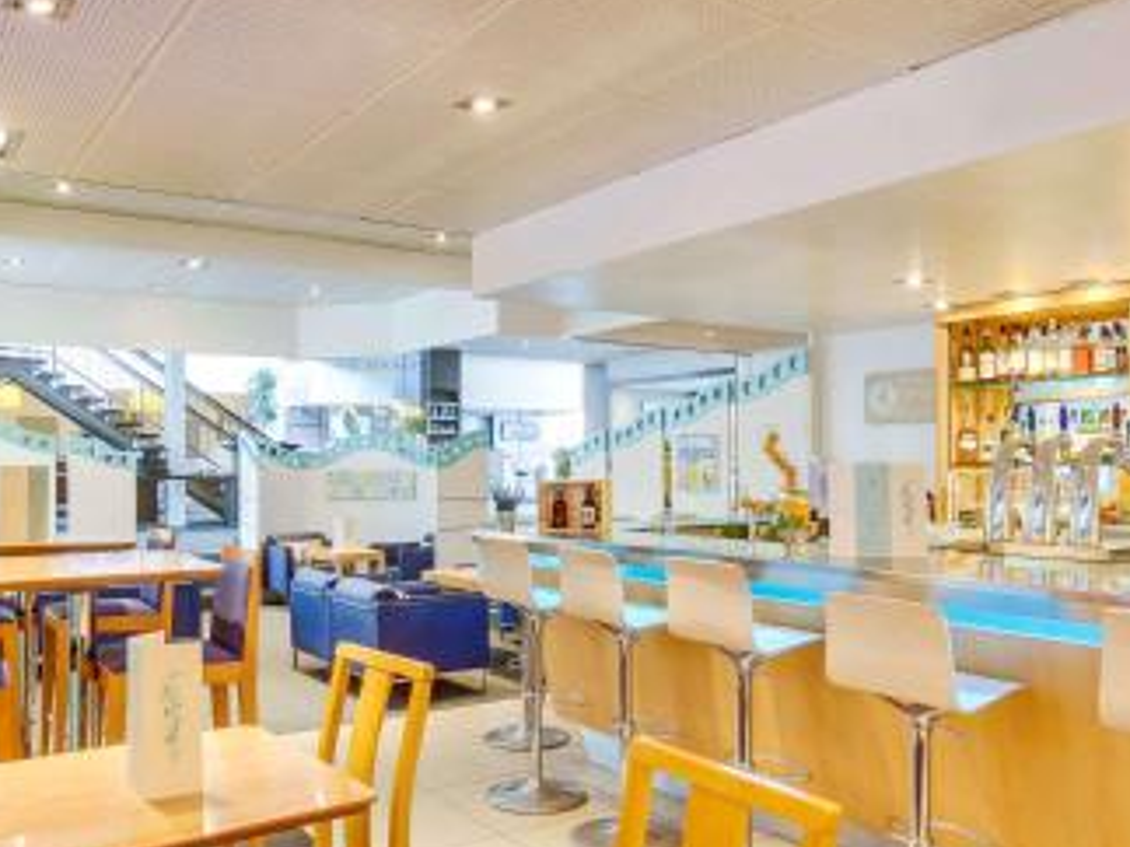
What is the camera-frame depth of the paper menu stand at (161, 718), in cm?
210.0
